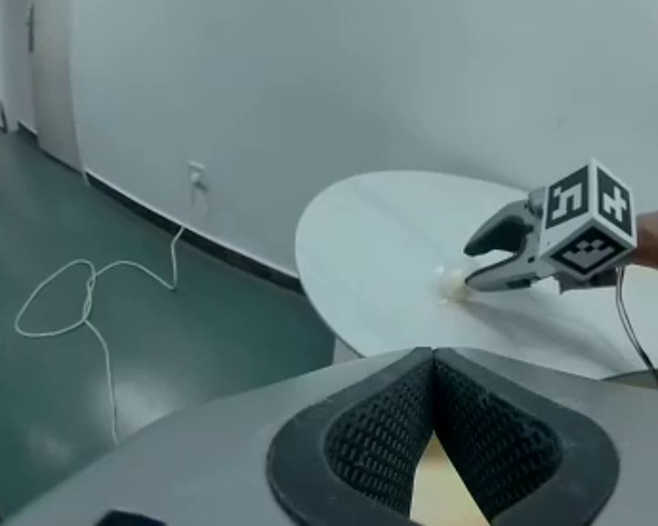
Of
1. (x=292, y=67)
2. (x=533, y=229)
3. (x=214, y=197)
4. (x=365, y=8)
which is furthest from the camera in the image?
(x=214, y=197)

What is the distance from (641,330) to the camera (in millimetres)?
292

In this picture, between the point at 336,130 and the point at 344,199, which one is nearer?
the point at 344,199

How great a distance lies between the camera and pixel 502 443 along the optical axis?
0.211 ft

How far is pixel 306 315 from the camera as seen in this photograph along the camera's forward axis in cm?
133.7

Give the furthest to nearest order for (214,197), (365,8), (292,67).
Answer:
(214,197) → (292,67) → (365,8)

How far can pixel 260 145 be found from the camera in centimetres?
102.4

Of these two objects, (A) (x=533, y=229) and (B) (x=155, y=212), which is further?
(B) (x=155, y=212)

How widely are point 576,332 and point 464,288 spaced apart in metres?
0.182

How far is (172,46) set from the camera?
978 mm

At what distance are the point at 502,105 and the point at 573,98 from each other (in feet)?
0.637

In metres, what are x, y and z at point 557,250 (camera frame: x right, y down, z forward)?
(0.191, -0.004, 0.194)

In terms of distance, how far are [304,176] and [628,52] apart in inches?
41.85

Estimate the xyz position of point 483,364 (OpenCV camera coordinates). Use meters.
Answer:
(0.050, 0.037, 0.089)

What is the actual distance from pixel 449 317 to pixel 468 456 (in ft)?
0.880

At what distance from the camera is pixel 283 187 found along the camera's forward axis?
1.079 metres

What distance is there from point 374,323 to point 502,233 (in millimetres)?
191

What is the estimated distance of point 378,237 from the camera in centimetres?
44.3

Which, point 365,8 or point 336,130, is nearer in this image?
point 365,8

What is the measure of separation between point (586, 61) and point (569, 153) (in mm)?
255

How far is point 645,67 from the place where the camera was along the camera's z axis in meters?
0.317

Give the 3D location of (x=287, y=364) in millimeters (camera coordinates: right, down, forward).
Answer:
(-170, 393, 1157)

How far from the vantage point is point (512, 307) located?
0.343 m
